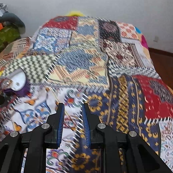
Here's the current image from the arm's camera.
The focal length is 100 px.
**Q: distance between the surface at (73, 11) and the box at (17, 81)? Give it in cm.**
Looks like 129.1 cm.

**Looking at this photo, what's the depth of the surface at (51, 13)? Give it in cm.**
112.2 cm or so.

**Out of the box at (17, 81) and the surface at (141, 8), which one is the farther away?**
The surface at (141, 8) is more distant.

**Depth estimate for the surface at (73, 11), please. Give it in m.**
Looks like 1.101 m.

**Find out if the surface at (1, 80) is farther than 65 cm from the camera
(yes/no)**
No.

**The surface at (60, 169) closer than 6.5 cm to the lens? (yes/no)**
No.

